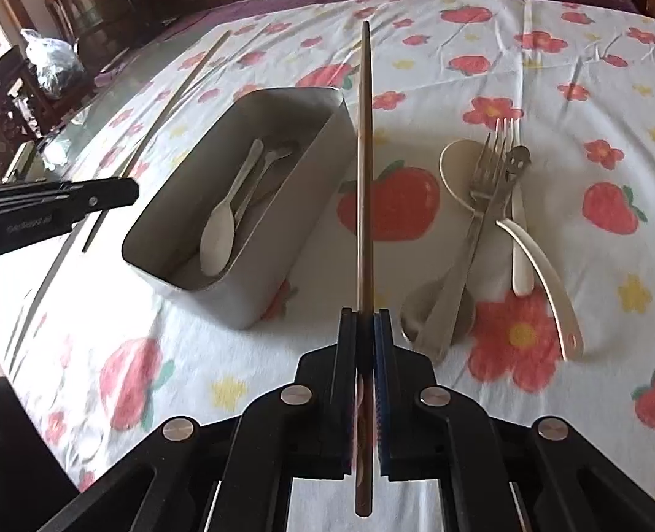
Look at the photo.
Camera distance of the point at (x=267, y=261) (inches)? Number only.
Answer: 9.6
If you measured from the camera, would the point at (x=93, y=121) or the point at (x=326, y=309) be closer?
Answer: point at (x=326, y=309)
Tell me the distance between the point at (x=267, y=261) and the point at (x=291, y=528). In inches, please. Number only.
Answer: 6.6
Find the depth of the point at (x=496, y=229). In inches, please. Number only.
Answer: 9.3
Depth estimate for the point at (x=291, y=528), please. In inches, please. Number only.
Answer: 6.9
